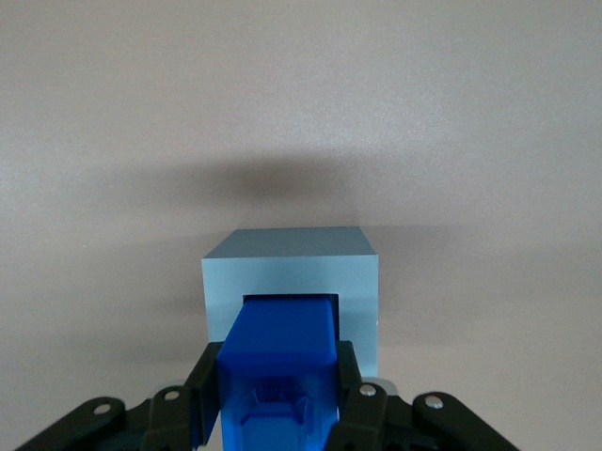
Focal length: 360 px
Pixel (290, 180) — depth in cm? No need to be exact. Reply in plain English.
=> Roughly 26 cm.
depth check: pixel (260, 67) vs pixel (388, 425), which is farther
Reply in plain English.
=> Pixel (260, 67), it's more distant.
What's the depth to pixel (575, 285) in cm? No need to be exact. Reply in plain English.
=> That's 27 cm.
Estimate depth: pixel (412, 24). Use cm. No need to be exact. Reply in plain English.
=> 24 cm or so.
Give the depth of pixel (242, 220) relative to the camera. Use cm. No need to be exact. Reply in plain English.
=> Roughly 27 cm.
